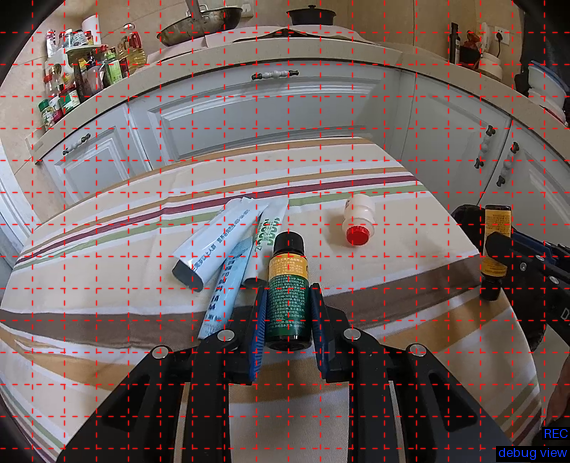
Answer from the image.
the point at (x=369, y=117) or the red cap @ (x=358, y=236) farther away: the point at (x=369, y=117)
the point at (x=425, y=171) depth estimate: 56.5 cm
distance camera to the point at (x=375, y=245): 16.3 cm
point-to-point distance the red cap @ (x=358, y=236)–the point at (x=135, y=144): 61.2 cm
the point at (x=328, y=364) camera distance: 6.6 cm
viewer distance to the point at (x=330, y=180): 22.6 cm
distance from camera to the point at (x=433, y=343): 10.6 cm
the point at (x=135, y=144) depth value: 45.1 cm
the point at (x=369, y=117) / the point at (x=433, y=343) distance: 69.4 cm
